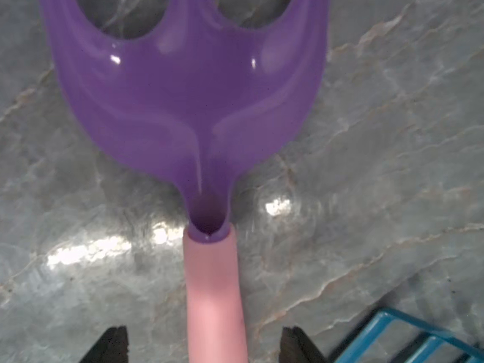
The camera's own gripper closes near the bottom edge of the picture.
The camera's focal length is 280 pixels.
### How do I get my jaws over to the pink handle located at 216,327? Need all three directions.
Right 0.2 inches, up 0.2 inches, forward 0.1 inches

